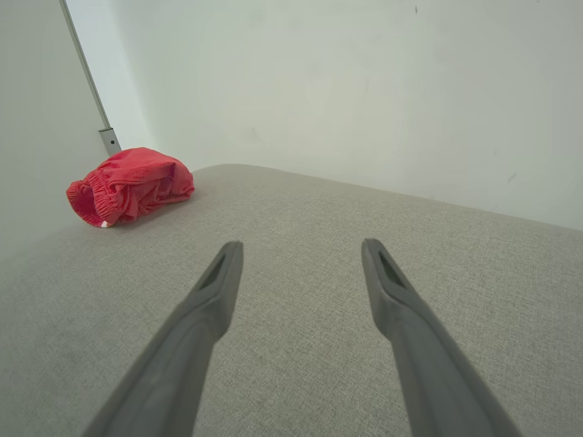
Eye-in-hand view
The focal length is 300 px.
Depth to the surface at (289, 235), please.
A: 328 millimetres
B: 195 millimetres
A
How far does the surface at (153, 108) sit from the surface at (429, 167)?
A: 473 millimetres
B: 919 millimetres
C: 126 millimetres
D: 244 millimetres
B
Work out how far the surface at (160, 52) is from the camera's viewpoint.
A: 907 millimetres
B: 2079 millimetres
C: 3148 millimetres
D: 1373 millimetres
A
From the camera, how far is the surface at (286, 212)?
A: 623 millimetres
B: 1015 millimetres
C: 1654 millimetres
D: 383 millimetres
D
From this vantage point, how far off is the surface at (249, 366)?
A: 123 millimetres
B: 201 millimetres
B
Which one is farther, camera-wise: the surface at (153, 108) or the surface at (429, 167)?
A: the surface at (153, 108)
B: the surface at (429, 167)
A
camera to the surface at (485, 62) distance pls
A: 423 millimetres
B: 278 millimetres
A
